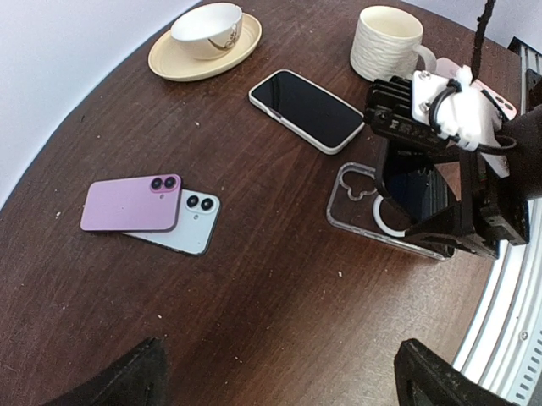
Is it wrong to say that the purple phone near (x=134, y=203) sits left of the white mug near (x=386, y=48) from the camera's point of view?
No.
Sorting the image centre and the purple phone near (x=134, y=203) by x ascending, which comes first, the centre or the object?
The object.
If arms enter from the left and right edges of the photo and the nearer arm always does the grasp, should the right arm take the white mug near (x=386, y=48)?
Yes.
